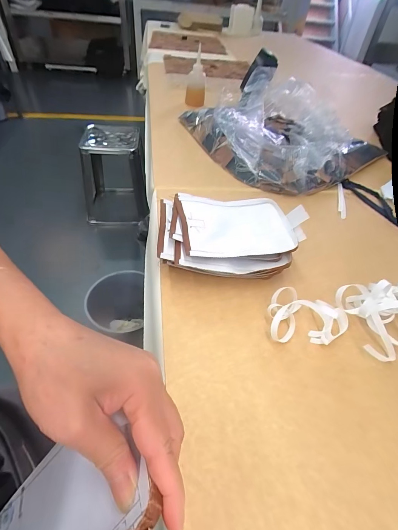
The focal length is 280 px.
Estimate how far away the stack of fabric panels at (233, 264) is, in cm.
45.7
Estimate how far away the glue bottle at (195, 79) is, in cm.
91.8
